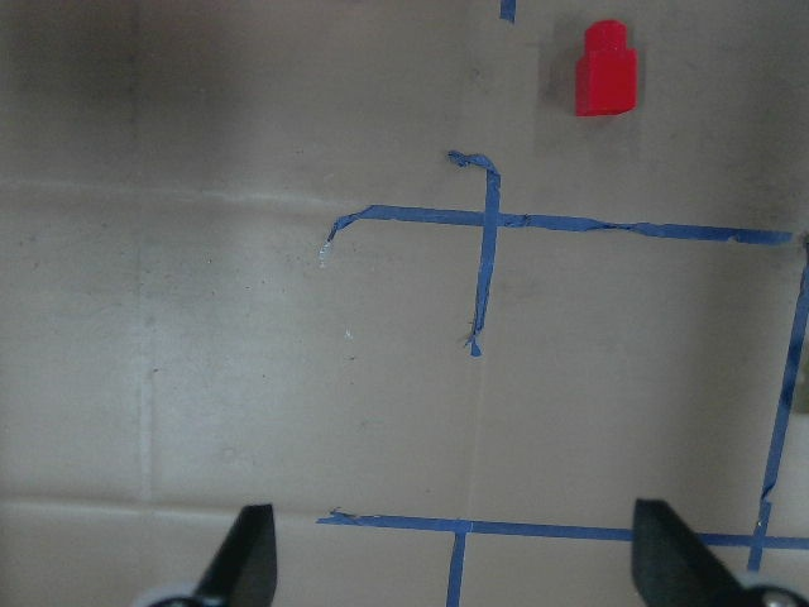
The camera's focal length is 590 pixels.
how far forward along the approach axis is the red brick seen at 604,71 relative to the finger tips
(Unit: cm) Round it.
~24 centimetres.

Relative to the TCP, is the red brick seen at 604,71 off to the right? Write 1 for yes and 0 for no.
1

